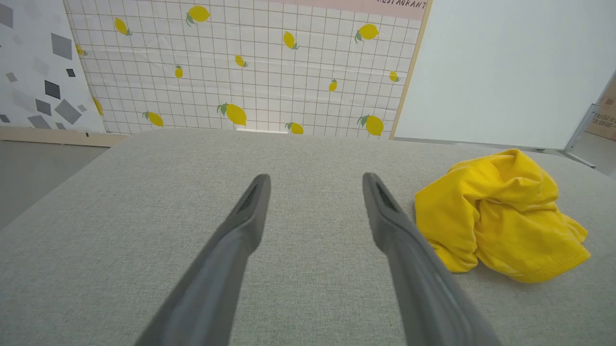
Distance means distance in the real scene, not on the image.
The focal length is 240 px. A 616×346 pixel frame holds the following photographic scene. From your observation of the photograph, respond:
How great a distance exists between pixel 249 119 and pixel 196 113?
214mm

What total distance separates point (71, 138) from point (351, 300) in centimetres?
135.7

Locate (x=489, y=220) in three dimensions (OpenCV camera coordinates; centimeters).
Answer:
(17.9, 5.5, 22.4)

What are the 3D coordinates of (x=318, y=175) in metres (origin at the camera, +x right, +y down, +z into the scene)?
(0.017, 0.016, 0.344)

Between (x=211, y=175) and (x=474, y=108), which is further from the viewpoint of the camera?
(x=474, y=108)

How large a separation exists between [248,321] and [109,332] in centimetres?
10.4

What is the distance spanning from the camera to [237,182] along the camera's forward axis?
12.50 inches

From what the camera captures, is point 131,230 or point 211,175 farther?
point 211,175

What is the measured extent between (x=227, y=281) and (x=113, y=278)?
0.215 meters

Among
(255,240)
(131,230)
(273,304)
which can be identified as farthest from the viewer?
(131,230)

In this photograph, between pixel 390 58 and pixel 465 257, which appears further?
pixel 390 58

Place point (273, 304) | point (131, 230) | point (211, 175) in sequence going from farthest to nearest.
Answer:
point (211, 175), point (131, 230), point (273, 304)

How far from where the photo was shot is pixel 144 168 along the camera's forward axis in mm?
339

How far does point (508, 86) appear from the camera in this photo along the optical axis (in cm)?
109.8

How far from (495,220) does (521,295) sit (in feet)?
0.257

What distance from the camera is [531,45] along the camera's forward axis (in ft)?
3.291

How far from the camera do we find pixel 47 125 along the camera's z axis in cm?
95.4

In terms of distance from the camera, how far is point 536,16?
942 millimetres

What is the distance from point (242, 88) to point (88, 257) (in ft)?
2.599

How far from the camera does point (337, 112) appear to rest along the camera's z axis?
0.968 m

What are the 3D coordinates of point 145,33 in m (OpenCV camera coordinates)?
(-0.563, -0.457, 0.793)

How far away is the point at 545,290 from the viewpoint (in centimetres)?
22.1

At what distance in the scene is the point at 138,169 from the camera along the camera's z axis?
33.7 centimetres
